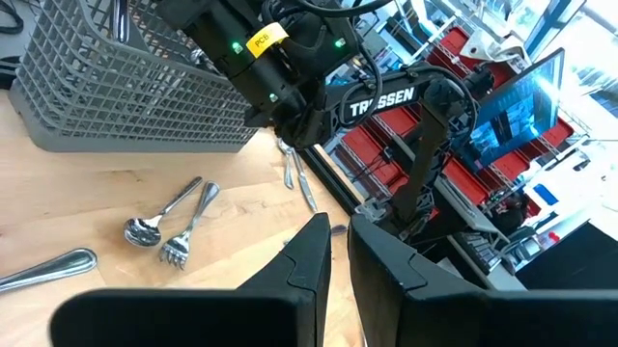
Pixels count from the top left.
Comparing how far pixel (264,19) and pixel (136,181) are from the camera, the nearer is pixel (264,19).
Comparing how far pixel (378,111) and pixel (63,45) are from the camera, the nearer is pixel (63,45).
Comparing how far pixel (429,166) and pixel (583,234) are from the camera, the nearer is pixel (429,166).
The distance from the camera to pixel (483,75) is 1127 mm.
